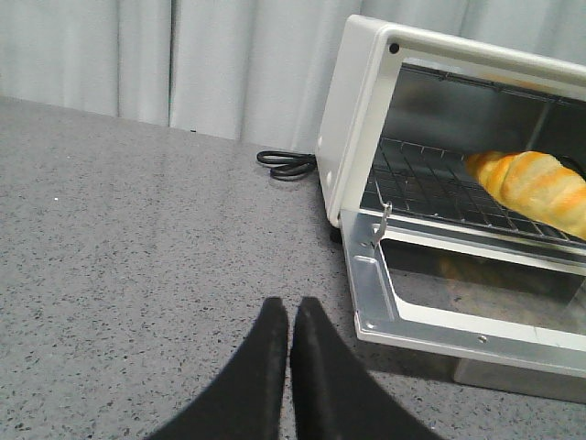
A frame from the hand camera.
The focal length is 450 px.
Relative to the end effector, the golden striped bread falls on the right.
Relative to the camera, the golden striped bread sits at a depth of 39 cm.
